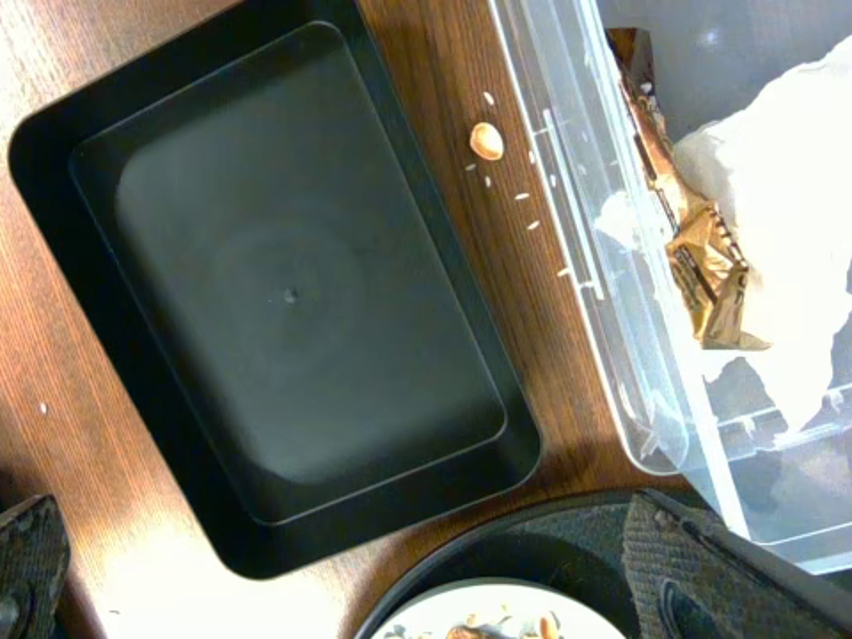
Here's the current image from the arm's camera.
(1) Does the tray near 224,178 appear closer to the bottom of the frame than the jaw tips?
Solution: No.
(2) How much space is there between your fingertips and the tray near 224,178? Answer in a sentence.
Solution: The tray near 224,178 is 25.5 cm away.
